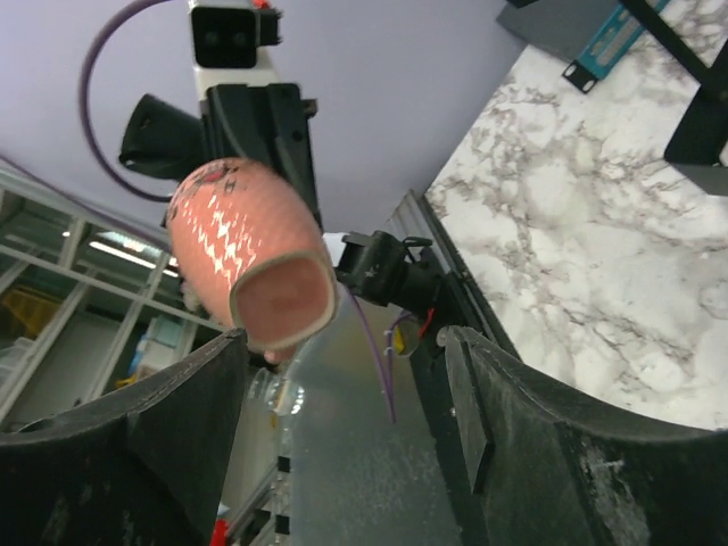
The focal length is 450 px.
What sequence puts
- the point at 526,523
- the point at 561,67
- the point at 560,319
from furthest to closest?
the point at 561,67 > the point at 560,319 > the point at 526,523

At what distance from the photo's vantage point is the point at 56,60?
64.7 cm

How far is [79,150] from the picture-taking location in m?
0.728

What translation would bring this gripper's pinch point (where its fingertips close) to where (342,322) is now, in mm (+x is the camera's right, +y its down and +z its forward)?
(-44, 74, 753)

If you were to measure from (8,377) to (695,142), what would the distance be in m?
2.498

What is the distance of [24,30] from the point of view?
0.622m

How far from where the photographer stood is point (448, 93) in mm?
776

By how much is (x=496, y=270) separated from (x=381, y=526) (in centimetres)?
34.4

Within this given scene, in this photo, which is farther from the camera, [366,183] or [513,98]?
[366,183]

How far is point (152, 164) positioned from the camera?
342 millimetres

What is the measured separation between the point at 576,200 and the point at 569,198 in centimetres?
1.1

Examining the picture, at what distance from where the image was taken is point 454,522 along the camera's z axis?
1.458 ft

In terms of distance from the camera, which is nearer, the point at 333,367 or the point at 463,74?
the point at 463,74

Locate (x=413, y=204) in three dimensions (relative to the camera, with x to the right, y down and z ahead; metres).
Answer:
(0.085, -0.134, 0.831)

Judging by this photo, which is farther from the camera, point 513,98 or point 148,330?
point 148,330

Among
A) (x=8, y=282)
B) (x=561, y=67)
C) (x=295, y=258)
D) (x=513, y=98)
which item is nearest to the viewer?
(x=295, y=258)

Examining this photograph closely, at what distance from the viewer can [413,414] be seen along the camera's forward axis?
57.6 centimetres

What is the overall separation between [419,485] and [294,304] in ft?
1.352

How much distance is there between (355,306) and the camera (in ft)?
2.868

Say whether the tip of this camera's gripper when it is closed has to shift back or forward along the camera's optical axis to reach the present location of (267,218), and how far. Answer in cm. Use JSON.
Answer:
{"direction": "forward", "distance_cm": 2.5}

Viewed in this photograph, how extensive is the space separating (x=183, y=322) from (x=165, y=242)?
6.705 ft

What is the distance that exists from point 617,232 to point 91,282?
268.1 cm

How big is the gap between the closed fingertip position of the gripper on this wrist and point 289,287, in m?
0.040

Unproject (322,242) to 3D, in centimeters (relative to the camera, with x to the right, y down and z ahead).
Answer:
(-1.8, -1.3, 18.1)

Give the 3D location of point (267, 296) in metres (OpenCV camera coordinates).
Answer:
(-0.039, 0.008, 0.175)

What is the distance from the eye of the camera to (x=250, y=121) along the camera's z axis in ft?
0.903

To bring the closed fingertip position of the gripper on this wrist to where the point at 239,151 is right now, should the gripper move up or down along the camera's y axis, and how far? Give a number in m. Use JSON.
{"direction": "up", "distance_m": 0.094}
